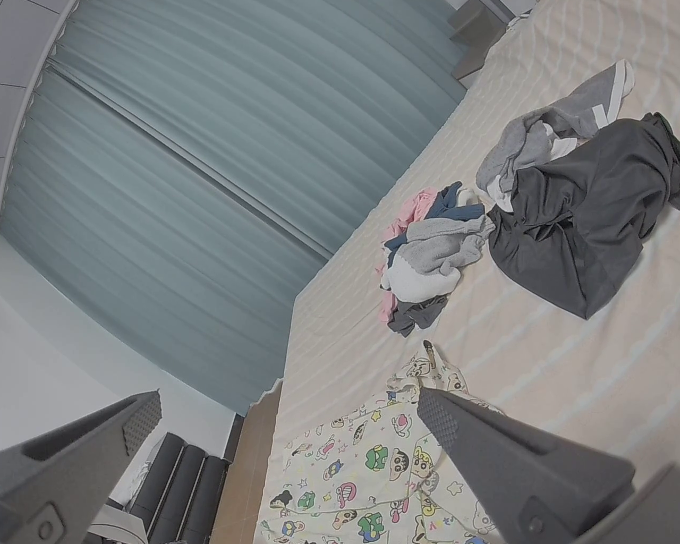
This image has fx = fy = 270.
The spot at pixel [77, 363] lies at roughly 137 cm from the camera.
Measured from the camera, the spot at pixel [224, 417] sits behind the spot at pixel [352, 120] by 65 cm.
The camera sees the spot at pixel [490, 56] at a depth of 105 cm.
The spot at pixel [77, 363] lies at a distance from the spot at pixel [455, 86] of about 315 cm.
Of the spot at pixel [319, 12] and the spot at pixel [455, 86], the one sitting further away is the spot at pixel [455, 86].
